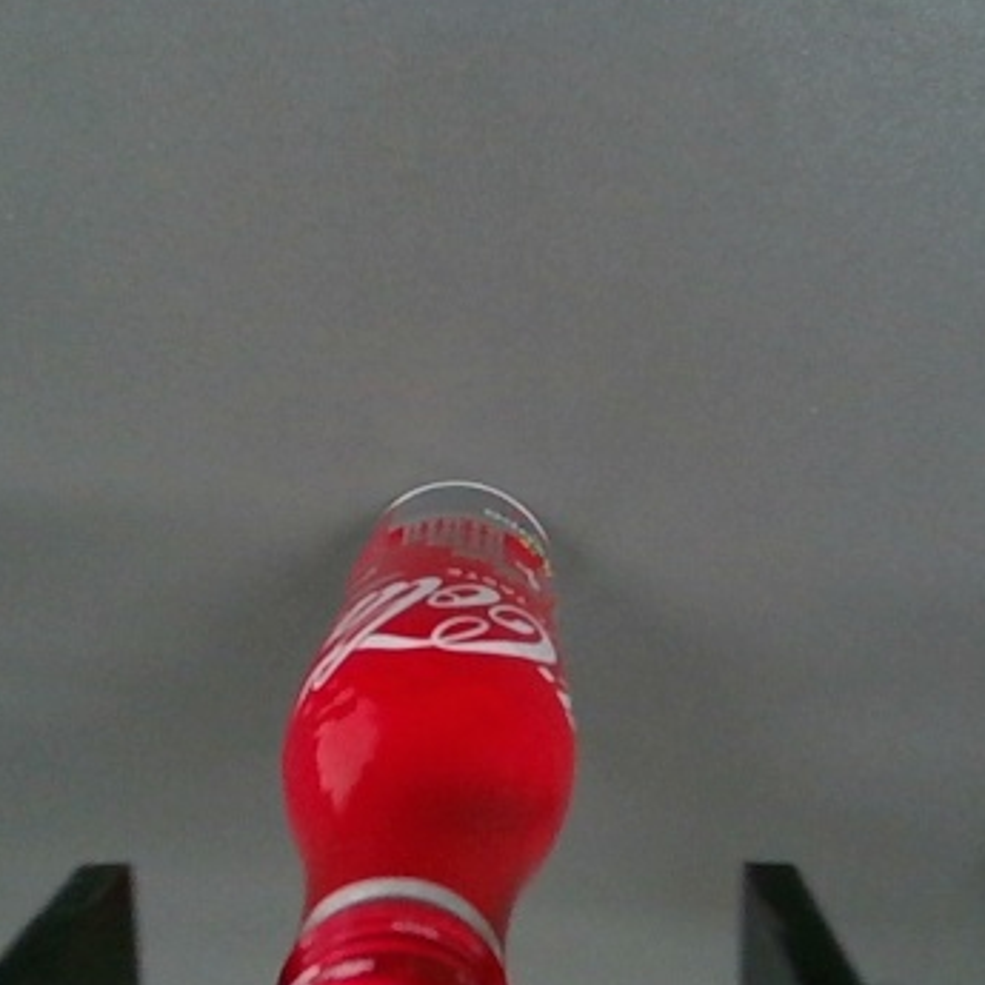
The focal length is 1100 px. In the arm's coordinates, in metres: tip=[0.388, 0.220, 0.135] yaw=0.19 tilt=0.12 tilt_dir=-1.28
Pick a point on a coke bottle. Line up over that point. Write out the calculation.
Coke bottle: pixel (429, 738)
Going straight down, the gripper lands at: (427, 890)
Error right in the image ≈ 0.000 m
Error up in the image ≈ 0.013 m
Image right, in the arm's axes = (cos(yaw), sin(yaw)) = (cos(0.19), sin(0.19)) = (0.982, 0.189)
Image up, in the arm's axes = (-sin(yaw), cos(yaw)) = (-0.189, 0.982)
Move = error right × image right + error up × image up = 0.000 × (0.982, 0.189) + 0.013 × (-0.189, 0.982) = (-0.002, 0.013) m
New position = tip + move = (0.388, 0.220) + (-0.002, 0.013) = (0.386, 0.233) m
Distance to move = √((-0.002)² + 0.013²) = 0.013 m
Lined up to begin with (within 0.02 m)? 0.013 < 0.02, so yes
